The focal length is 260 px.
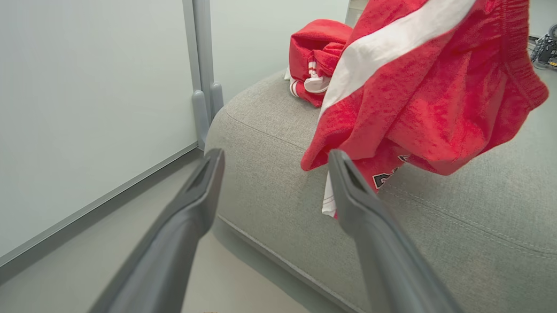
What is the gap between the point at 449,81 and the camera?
0.20 m

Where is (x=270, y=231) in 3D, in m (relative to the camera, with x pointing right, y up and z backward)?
(-0.012, -0.125, -0.439)

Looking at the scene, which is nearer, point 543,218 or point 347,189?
point 347,189

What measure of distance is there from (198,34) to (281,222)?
0.52 metres

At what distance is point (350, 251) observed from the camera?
0.35 metres

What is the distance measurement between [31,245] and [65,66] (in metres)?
0.37

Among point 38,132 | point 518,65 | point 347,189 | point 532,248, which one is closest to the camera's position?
point 347,189

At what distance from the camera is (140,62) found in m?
0.53

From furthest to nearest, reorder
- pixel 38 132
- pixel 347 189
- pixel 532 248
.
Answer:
pixel 38 132, pixel 532 248, pixel 347 189

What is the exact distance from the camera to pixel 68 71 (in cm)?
42.8

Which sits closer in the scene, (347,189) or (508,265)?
(347,189)

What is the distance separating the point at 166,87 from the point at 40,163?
0.30 meters

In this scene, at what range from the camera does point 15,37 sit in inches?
13.66

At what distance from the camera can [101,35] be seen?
44.9 centimetres

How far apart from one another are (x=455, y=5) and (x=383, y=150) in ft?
0.41

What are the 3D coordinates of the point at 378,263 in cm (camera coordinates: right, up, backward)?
(2.6, -2.7, -6.8)

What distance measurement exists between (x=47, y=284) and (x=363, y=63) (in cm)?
68.4

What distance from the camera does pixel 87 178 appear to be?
53.7 centimetres

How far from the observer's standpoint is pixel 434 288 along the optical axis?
58mm

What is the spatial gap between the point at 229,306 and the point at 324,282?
0.663ft

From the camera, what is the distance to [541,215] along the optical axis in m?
0.29

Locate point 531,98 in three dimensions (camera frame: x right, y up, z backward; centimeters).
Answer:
(20.4, 4.7, -20.4)

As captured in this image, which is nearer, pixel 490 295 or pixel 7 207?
pixel 490 295
